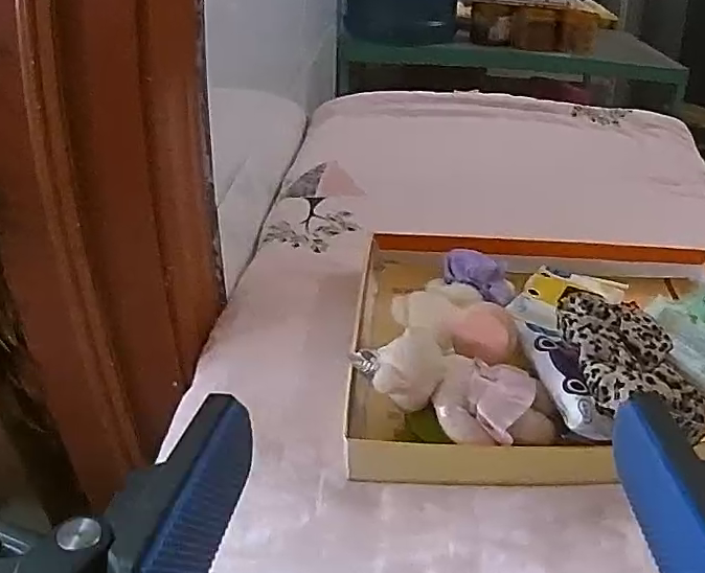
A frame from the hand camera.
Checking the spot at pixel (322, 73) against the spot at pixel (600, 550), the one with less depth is the spot at pixel (600, 550).
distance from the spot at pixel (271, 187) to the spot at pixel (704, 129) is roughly 1.746 m
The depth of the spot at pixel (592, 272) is 0.518 m.
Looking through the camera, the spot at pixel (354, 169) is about 0.720 m away.
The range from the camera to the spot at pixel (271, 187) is 0.692 m.
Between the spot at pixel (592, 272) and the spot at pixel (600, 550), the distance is 0.276 m.
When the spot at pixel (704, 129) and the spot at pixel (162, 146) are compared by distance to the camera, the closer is the spot at pixel (162, 146).
